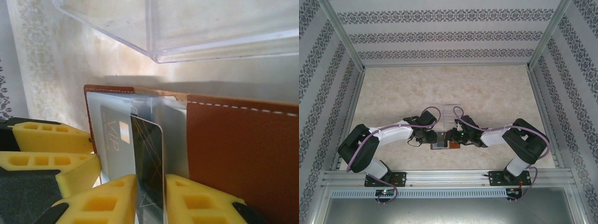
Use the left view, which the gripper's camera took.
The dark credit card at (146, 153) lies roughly 1.6 cm from the fingertips.
